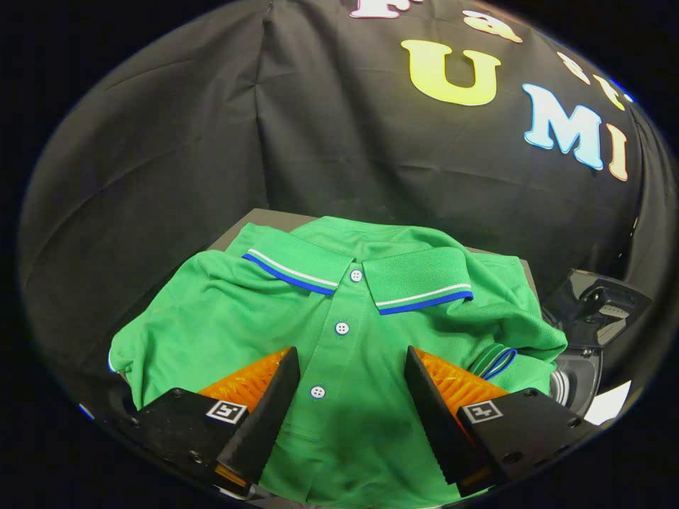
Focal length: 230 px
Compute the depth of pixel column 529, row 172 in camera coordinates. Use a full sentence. In camera coordinates, pixel column 529, row 172 has a depth of 54.6 cm.
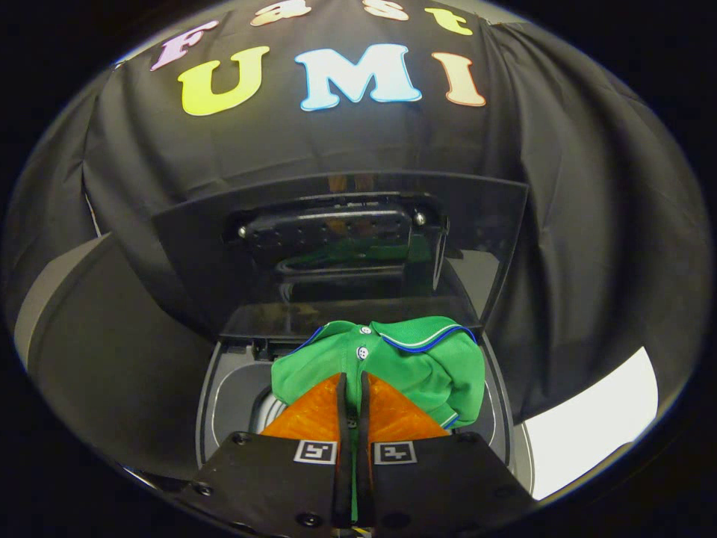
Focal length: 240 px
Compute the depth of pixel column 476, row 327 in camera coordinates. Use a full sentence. In camera coordinates, pixel column 476, row 327 has a depth of 30.5 cm.
